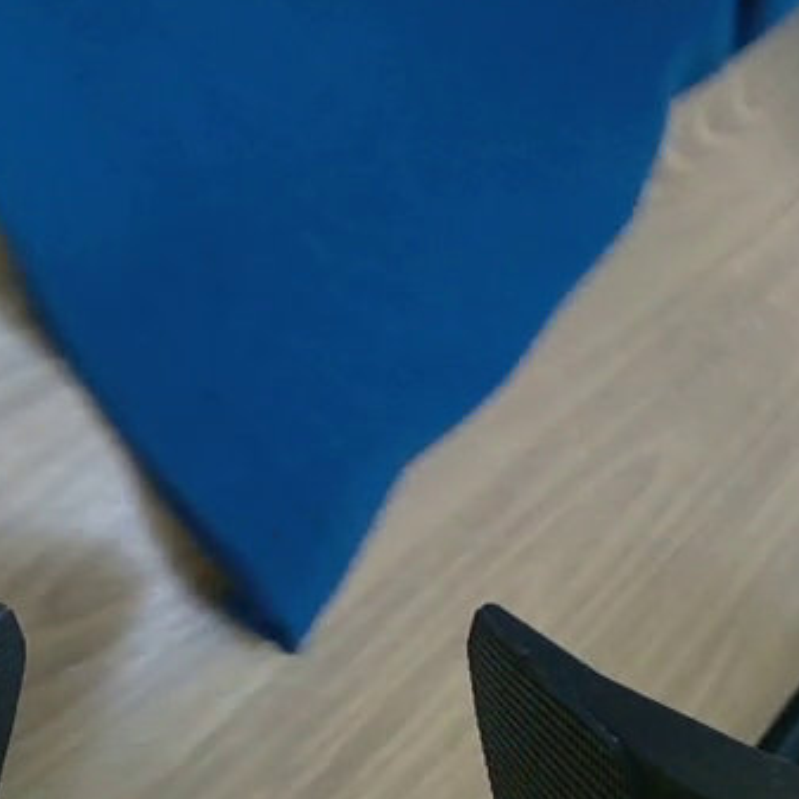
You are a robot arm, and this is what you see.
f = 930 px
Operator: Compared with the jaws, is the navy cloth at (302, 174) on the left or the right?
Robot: right
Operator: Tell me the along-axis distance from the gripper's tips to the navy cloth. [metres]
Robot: 0.111 metres
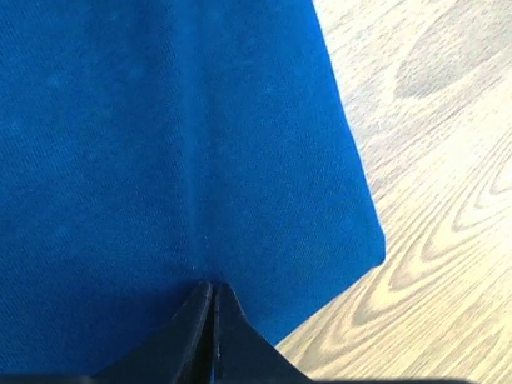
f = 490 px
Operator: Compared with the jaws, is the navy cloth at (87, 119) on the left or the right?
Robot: left
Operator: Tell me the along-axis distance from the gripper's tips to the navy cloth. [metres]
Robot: 0.021 metres
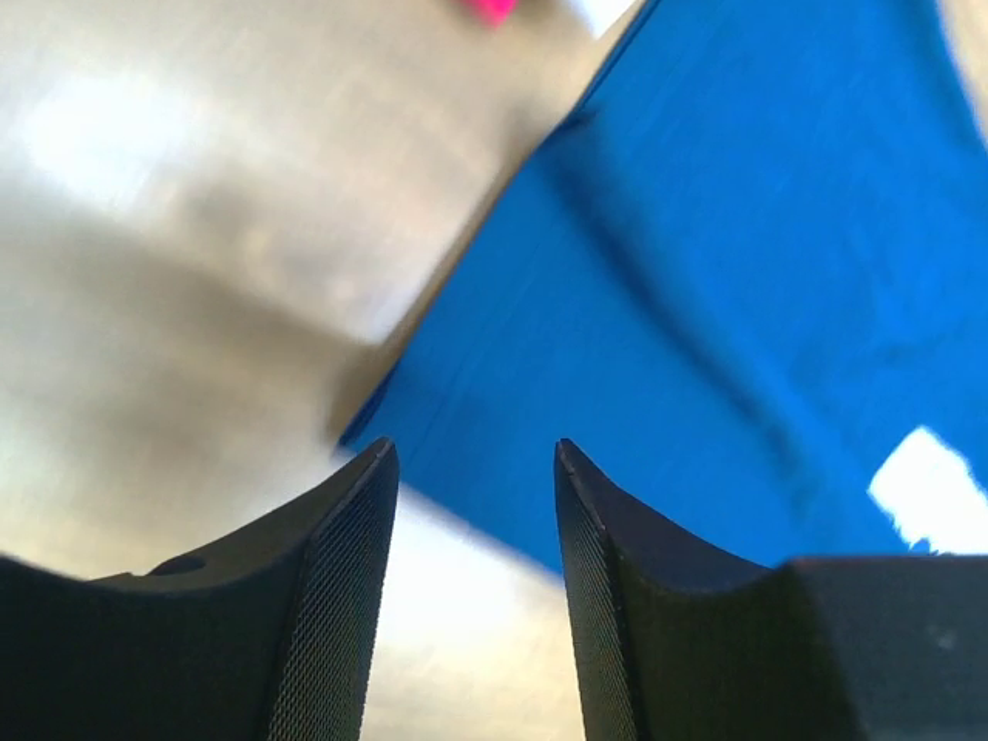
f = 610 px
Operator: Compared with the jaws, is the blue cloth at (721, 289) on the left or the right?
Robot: right
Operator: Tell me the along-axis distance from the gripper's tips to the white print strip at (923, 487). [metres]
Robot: 0.093 metres
